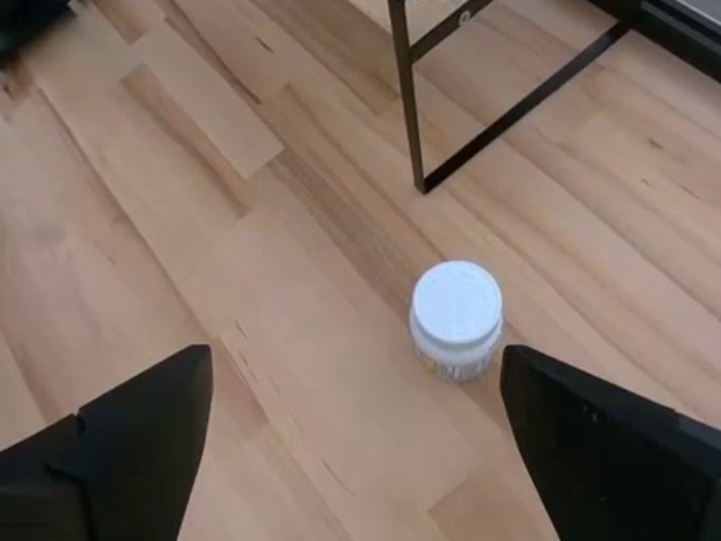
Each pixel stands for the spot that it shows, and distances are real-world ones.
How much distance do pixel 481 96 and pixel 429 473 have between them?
27.6 cm

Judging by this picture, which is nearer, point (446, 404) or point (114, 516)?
point (114, 516)

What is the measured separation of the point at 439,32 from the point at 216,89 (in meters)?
0.260

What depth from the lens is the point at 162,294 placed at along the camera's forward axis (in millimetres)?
406

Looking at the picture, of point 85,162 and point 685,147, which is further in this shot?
point 85,162

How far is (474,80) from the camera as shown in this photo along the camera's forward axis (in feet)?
1.409

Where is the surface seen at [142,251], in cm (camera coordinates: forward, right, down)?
(42.1, -17.5, -1.5)

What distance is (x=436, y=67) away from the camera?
1.441ft

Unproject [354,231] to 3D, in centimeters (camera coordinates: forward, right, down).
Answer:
(40.1, -0.5, -2.9)

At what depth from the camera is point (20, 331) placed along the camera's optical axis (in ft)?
1.355

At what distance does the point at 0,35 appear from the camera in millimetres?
504

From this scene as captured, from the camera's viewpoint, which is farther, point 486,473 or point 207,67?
point 207,67

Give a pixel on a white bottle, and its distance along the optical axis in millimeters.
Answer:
(458, 318), 272 millimeters

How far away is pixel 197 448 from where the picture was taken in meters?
0.094

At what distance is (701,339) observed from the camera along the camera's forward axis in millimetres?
343

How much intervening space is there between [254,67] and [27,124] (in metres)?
0.228

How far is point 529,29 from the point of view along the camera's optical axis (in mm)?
438

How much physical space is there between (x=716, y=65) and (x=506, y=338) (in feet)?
0.785
